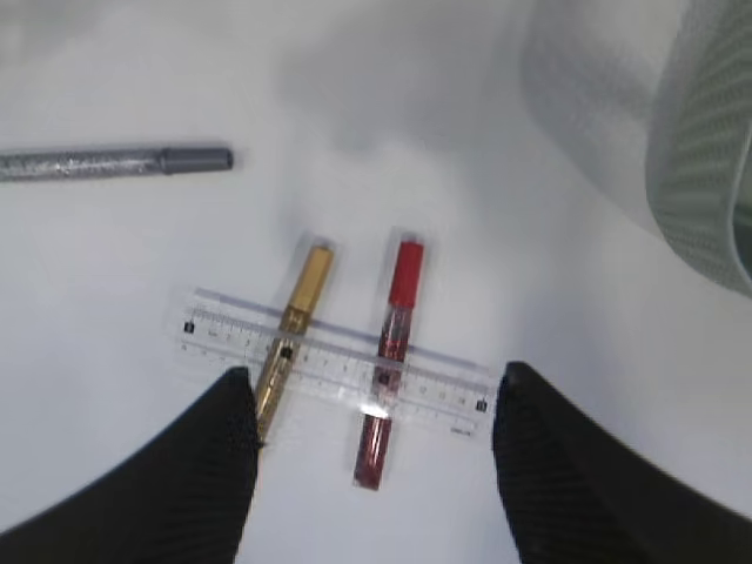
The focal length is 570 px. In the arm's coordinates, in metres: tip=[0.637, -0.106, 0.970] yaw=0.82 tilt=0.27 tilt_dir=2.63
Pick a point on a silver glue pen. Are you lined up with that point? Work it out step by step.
Silver glue pen: at (112, 162)
Going straight down, the gripper lands at: (388, 253)
Offset right in the image ~ -0.139 m
Offset up in the image ~ 0.044 m
Image right, in the arm's axes = (cos(yaw), sin(yaw)) = (cos(0.82), sin(0.82)) = (0.682, 0.731)
Image up, in the arm's axes = (-sin(yaw), cos(yaw)) = (-0.731, 0.682)
Move = offset right * image right + offset up * image up = -0.139 * (0.682, 0.731) + 0.044 * (-0.731, 0.682) = (-0.127, -0.072) m
Target = tip + move = (0.637, -0.106) + (-0.127, -0.072) = (0.510, -0.178) m
Length of the move = sqrt((-0.127)**2 + (-0.072)**2) = 0.146 m
Lined up (within 0.02 m)? 0.146 >= 0.02, so no
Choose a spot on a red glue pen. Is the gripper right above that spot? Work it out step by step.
Red glue pen: at (404, 276)
Going straight down, the gripper lands at: (388, 253)
Offset right in the image ~ 0.008 m
Offset up in the image ~ -0.010 m
Image right, in the arm's axes = (cos(yaw), sin(yaw)) = (cos(0.82), sin(0.82)) = (0.682, 0.731)
Image up, in the arm's axes = (-sin(yaw), cos(yaw)) = (-0.731, 0.682)
Move = offset right * image right + offset up * image up = 0.008 * (0.682, 0.731) + (-0.010) * (-0.731, 0.682) = (0.013, -0.001) m
Target = tip + move = (0.637, -0.106) + (0.013, -0.001) = (0.650, -0.107) m
Length of the move = sqrt(0.013**2 + (-0.001)**2) = 0.013 m
Lined up (within 0.02 m)? 0.013 < 0.02, so yes
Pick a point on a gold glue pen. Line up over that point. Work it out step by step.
Gold glue pen: at (290, 329)
Going straight down, the gripper lands at: (388, 253)
Offset right in the image ~ -0.049 m
Offset up in the image ~ -0.039 m
Image right, in the arm's axes = (cos(yaw), sin(yaw)) = (cos(0.82), sin(0.82)) = (0.682, 0.731)
Image up, in the arm's axes = (-sin(yaw), cos(yaw)) = (-0.731, 0.682)
Move = offset right * image right + offset up * image up = -0.049 * (0.682, 0.731) + (-0.039) * (-0.731, 0.682) = (-0.005, -0.062) m
Target = tip + move = (0.637, -0.106) + (-0.005, -0.062) = (0.632, -0.168) m
Length of the move = sqrt((-0.005)**2 + (-0.062)**2) = 0.062 m
Lined up before the move (within 0.02 m)? 0.062 >= 0.02, so no
